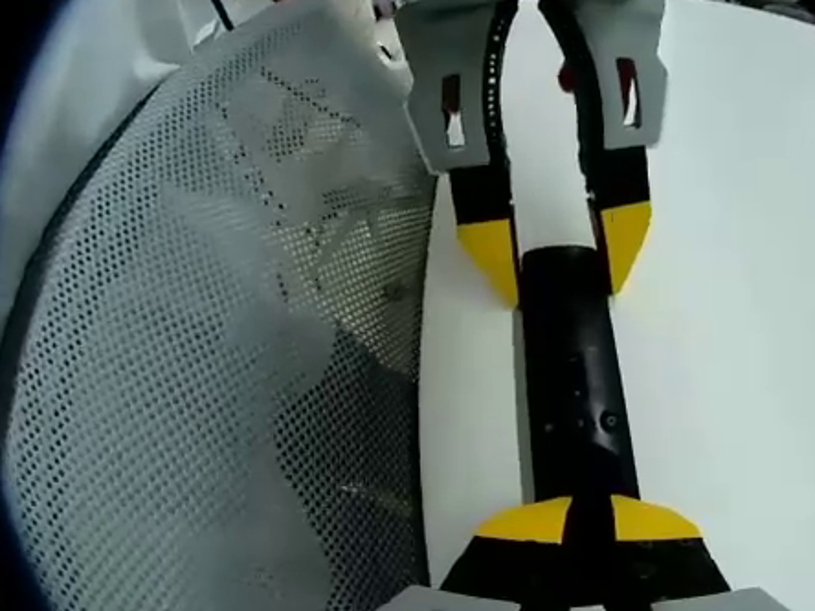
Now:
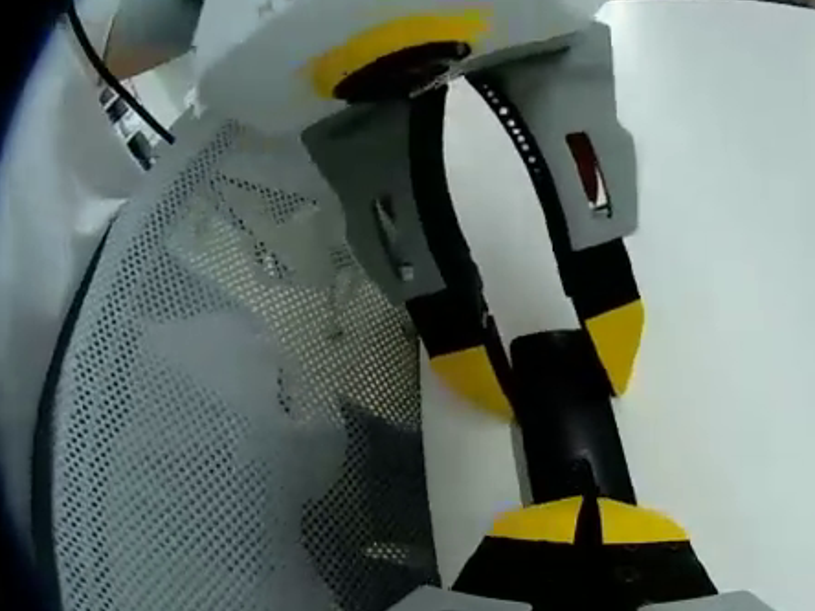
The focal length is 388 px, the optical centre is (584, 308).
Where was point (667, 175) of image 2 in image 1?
[673, 139]
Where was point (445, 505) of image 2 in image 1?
[437, 391]
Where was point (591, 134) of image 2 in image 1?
[637, 62]
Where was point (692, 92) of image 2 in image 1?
[704, 79]
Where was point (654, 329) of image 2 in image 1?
[652, 255]
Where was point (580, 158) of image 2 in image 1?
[624, 78]
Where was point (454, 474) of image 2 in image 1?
[450, 361]
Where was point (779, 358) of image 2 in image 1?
[762, 297]
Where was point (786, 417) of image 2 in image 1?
[766, 346]
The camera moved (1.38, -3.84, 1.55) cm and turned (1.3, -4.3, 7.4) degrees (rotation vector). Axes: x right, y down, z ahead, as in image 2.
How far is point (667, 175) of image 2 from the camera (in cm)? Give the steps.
Match in image 1: (673, 139)
Lens distortion: too large to triangulate
Depth by eye: about 23.9 cm
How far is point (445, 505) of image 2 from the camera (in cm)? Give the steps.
Match in image 1: (437, 391)
Lens distortion: too large to triangulate
Depth by eye: about 14.5 cm
